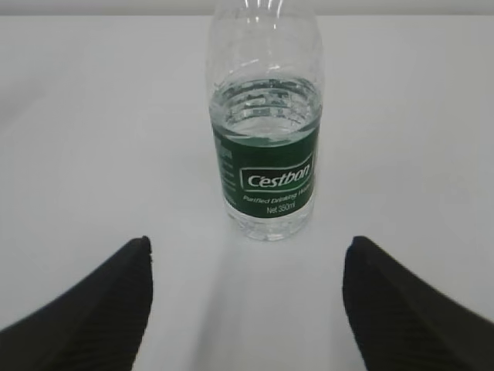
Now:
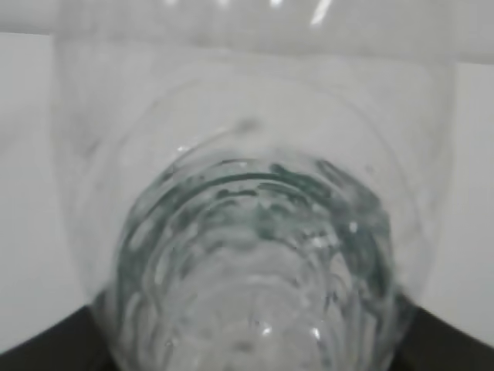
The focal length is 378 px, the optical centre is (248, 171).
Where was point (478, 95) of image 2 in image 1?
[417, 40]
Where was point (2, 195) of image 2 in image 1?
[33, 142]
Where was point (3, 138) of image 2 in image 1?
[20, 100]
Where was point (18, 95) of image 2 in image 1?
[24, 66]
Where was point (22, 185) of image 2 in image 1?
[48, 133]
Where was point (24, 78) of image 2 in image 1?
[25, 52]
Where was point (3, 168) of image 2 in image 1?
[27, 122]
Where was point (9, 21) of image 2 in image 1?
[0, 3]
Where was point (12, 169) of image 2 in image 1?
[36, 123]
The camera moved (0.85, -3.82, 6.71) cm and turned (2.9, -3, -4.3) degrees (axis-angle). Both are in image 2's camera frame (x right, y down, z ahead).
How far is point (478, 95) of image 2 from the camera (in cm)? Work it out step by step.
In image 1: (417, 40)
Lens distortion: small
Without the rotation = (417, 40) rotated by (-2.9, 3, 4.3) degrees = (447, 72)
Disparity in x = 447 − 478 = -31 px
Pixels from centre = 447 − 248 = 199 px
Depth = (focal length × move right − pixels from centre × move ahead) ÷ disparity = (378 × 0.85 − 199 × 6.71) ÷ (-31) = (321.3 − 1335.29) ÷ (-31) = -1013.99 ÷ (-31) = 32.7 cm
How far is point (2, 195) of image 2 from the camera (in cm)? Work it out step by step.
In image 1: (33, 142)
Lens distortion: small
Without the rotation = (33, 142) rotated by (-2.9, 3, 4.3) degrees = (61, 147)
Disparity in x = 61 − 2 = 59 px
Pixels from centre = 61 − 248 = -187 px
Depth = (focal length × move right − pixels from centre × move ahead) ÷ disparity = (378 × 0.85 − (-187) × 6.71) ÷ 59 = (321.3 − (-1254.77)) ÷ 59 = 1576.07 ÷ 59 = 26.7 cm
